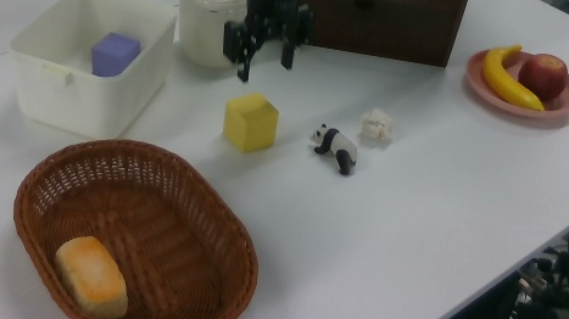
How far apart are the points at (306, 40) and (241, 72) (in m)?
0.11
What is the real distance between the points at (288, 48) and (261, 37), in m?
0.08
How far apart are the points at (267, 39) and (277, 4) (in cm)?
7.7
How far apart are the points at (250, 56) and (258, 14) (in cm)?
7.4
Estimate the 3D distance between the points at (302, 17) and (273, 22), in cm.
5.6
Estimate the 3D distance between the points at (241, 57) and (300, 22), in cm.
10.7
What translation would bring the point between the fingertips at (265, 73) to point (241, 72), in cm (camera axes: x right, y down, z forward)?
-3.5, -0.3, -3.6
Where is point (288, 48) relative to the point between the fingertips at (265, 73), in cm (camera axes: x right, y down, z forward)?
3.4, -3.8, -0.5
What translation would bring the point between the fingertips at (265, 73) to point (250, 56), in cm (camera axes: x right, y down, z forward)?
-2.4, -2.5, -5.4
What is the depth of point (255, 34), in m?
1.04
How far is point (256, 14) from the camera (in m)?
1.01
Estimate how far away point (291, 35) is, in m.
1.07
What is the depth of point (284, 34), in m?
1.07
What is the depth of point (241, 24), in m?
1.03
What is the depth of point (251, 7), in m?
1.02
